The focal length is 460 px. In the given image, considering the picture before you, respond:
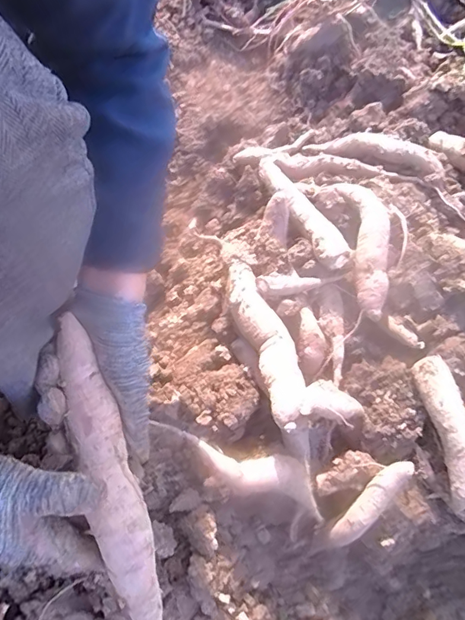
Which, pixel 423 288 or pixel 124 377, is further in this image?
pixel 423 288

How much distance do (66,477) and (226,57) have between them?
32.43 inches

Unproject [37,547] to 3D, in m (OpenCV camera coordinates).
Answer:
(-0.133, 0.159, 0.319)

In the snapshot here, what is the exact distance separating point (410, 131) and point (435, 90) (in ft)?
0.241

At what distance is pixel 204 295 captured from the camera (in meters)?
0.578

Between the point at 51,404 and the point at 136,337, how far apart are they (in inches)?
3.12

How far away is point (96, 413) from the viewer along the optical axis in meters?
0.348

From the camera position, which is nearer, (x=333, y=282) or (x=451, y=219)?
(x=333, y=282)

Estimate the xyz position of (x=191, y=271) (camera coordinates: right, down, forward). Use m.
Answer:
(-0.057, -0.054, 0.611)

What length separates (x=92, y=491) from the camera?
31.1cm

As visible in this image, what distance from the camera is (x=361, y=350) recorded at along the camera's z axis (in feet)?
1.752

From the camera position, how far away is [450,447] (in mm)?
475

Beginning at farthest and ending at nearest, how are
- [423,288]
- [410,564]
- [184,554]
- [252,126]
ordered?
1. [252,126]
2. [410,564]
3. [423,288]
4. [184,554]

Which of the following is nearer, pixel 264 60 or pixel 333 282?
pixel 333 282

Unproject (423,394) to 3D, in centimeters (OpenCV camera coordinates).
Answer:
(19.4, 8.3, 49.5)

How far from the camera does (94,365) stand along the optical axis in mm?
355

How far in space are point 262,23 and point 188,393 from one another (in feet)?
2.375

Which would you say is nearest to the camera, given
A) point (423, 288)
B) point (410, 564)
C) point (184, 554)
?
point (184, 554)

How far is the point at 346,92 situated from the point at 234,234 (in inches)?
16.19

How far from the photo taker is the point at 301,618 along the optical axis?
0.529m

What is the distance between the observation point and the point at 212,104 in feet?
2.649

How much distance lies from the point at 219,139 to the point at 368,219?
32.5cm

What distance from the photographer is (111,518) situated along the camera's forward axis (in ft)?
1.073
